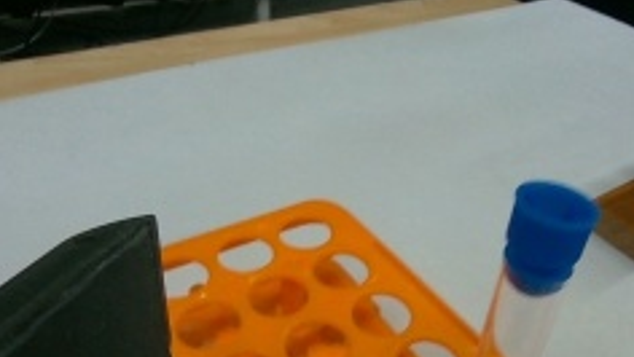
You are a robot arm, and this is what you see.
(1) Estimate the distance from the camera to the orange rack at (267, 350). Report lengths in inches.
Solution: 6.4 inches
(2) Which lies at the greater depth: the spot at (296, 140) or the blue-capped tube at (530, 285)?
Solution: the spot at (296, 140)
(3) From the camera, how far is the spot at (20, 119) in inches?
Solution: 13.9 inches
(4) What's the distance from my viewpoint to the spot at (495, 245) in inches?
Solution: 10.8 inches
